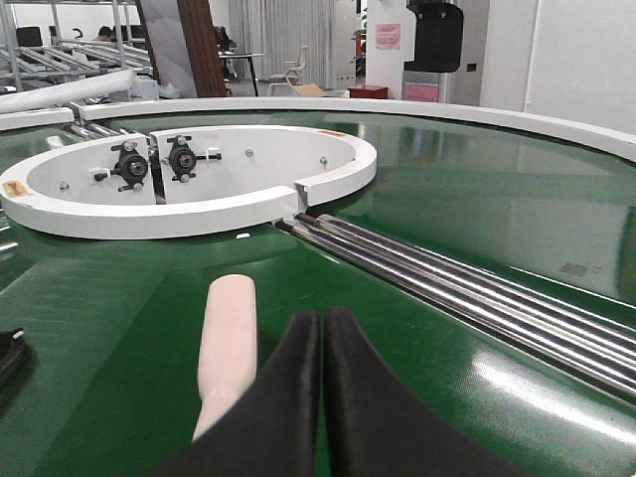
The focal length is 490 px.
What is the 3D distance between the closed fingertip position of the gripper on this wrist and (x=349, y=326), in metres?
0.016

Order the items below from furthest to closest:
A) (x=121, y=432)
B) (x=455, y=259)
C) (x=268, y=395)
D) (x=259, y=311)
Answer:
(x=455, y=259), (x=259, y=311), (x=121, y=432), (x=268, y=395)

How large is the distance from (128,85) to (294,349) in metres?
2.001

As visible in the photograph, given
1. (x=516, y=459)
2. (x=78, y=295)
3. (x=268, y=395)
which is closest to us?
(x=268, y=395)

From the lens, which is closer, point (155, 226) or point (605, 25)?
point (155, 226)

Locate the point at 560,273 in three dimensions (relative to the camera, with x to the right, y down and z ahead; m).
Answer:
(0.262, 0.055, 0.534)

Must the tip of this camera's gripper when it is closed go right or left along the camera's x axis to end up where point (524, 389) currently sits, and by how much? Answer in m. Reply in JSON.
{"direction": "right", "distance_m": 0.151}

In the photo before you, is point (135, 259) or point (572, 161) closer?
point (135, 259)

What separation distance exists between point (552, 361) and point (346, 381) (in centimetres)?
36.4

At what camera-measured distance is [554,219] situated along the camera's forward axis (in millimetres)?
686

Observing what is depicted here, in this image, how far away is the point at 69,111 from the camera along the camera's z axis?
56.28 inches

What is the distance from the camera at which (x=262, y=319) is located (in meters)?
0.458

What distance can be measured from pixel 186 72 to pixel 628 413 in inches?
81.49

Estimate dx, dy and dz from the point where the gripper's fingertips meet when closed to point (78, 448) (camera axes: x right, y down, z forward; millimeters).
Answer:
(-155, 116, 199)

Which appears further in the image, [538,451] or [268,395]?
[538,451]

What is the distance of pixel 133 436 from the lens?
12.90 inches

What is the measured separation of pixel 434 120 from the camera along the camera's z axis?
142.6 centimetres

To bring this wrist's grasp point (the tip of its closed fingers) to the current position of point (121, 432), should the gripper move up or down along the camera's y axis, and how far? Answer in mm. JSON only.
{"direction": "down", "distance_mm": 111}

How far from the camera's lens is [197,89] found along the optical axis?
81.02 inches

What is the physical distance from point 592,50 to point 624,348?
320.6 centimetres

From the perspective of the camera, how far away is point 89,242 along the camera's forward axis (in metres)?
0.623

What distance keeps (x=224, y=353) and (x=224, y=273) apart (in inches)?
9.23

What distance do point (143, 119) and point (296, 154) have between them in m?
0.652

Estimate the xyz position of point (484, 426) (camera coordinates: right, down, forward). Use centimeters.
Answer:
(11.0, 13.6, 32.9)

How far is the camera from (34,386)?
37.8 centimetres

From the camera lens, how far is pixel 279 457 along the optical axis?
0.202 ft

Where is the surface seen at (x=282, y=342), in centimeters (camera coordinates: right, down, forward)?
(-0.7, 2.4, 9.8)
